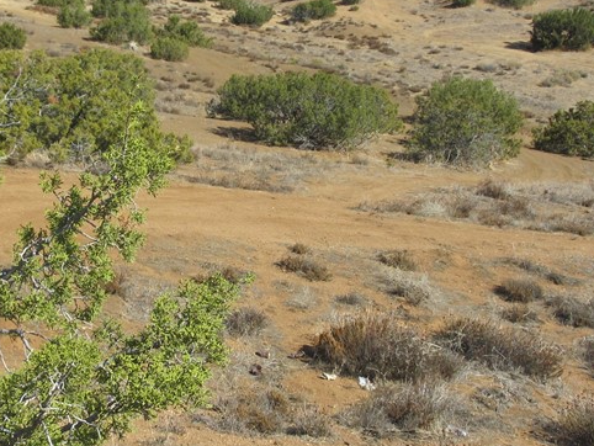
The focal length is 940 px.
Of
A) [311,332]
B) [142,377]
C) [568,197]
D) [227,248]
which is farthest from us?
[568,197]

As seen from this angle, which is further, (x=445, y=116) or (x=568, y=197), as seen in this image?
(x=445, y=116)

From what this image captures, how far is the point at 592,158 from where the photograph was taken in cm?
2814

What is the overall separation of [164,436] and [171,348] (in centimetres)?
401

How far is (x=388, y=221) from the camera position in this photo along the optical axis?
52.2ft

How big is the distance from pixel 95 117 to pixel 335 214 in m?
5.02

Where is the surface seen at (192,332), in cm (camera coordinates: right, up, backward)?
(-41, -42, -360)

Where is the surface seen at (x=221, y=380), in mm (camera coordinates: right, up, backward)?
(-733, -1519, -8949)

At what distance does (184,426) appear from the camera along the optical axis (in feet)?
25.5

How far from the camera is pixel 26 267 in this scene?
3998mm

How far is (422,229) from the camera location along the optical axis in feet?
50.4

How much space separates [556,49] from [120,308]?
43.8m

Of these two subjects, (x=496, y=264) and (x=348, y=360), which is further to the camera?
(x=496, y=264)

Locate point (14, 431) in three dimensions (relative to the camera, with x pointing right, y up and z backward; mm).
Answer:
(-1036, -765, -3325)

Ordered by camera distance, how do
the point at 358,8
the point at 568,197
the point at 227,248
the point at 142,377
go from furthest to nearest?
the point at 358,8, the point at 568,197, the point at 227,248, the point at 142,377

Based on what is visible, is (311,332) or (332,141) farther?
(332,141)

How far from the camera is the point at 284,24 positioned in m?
55.2

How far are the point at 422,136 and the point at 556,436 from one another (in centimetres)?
1692

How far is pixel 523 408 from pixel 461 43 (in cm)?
4439

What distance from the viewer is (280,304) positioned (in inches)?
451

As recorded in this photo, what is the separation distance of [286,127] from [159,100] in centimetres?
550

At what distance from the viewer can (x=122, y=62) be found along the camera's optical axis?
69.8 feet

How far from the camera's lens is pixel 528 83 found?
1665 inches
